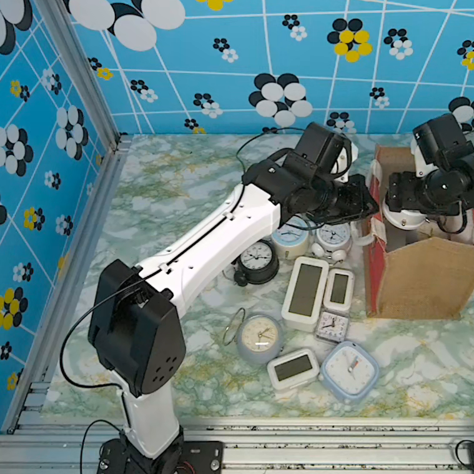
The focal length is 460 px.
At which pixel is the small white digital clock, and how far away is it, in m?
(338, 296), 0.916 m
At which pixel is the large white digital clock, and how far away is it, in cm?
(303, 306), 89.1 cm
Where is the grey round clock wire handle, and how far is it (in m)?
(258, 336), 0.847 m
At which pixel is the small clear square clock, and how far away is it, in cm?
(331, 326), 88.1 cm
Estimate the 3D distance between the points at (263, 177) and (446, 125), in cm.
27.9
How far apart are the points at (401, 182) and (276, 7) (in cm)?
49.3
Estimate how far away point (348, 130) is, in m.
1.261
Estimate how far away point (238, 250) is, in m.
0.550
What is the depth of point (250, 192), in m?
0.573
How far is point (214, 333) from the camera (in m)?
0.899
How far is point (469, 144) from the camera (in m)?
0.662
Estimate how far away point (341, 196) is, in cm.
70.8
